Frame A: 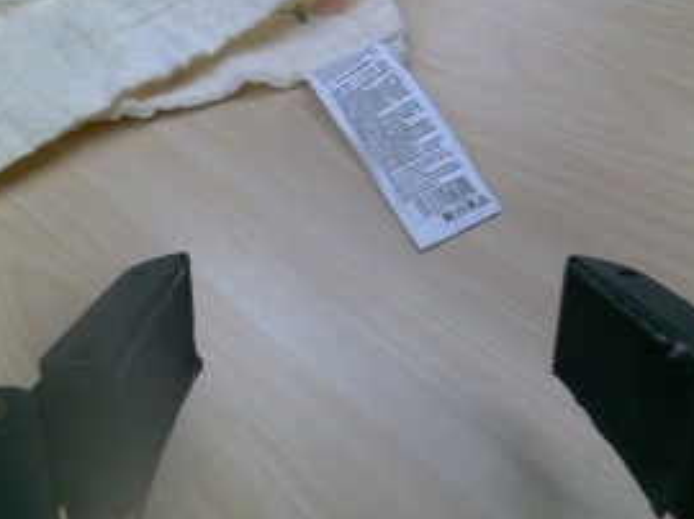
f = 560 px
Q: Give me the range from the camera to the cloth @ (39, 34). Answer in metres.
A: 0.262
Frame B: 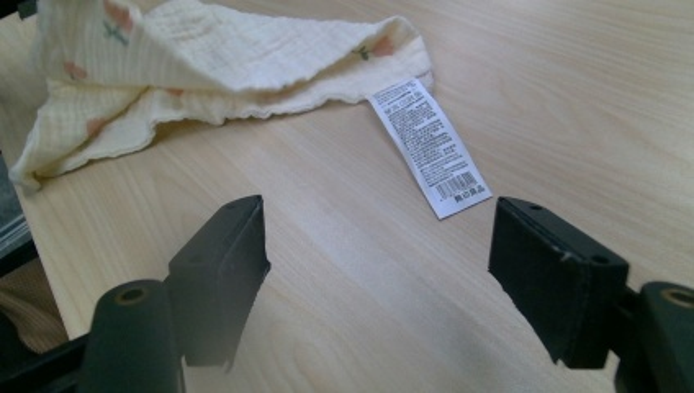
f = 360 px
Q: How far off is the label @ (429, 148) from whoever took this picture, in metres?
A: 0.180
